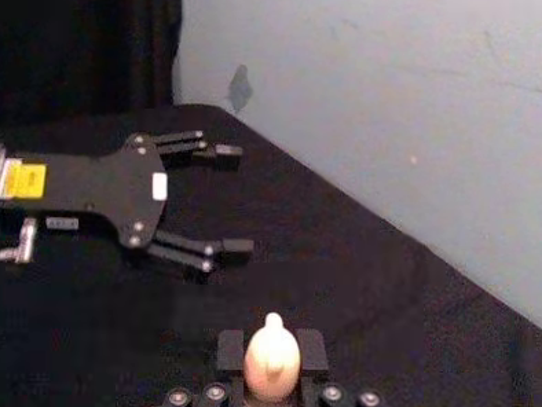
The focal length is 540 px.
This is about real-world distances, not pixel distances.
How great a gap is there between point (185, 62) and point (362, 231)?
0.518m

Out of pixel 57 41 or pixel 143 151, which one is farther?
pixel 57 41

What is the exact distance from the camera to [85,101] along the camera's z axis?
0.926 meters

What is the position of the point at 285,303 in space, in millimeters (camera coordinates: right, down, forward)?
(11, 80, 443)

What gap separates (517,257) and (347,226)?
6.32 inches

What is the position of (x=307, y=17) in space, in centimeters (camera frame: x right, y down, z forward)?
(4.1, -21.4, 61.3)

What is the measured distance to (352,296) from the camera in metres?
0.457

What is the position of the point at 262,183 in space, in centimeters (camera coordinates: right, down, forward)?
(-1.1, -2.3, 62.3)

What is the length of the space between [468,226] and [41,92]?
707 mm

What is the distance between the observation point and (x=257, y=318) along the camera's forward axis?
1.394 ft

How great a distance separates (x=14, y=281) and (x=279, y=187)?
0.298 m

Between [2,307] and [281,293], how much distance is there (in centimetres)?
21.8

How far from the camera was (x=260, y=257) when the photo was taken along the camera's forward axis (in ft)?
1.628

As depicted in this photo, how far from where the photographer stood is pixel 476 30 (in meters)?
0.437

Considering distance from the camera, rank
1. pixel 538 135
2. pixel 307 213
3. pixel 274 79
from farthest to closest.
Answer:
pixel 274 79, pixel 307 213, pixel 538 135

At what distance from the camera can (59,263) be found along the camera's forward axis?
462mm

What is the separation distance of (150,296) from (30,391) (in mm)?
118

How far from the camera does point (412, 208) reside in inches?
21.45

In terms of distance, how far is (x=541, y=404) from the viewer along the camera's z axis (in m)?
0.374

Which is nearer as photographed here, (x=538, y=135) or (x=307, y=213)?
(x=538, y=135)

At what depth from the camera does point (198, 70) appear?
878 mm

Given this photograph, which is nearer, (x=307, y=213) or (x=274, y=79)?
(x=307, y=213)

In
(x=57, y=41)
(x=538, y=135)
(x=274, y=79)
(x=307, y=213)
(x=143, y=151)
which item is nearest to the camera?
(x=143, y=151)
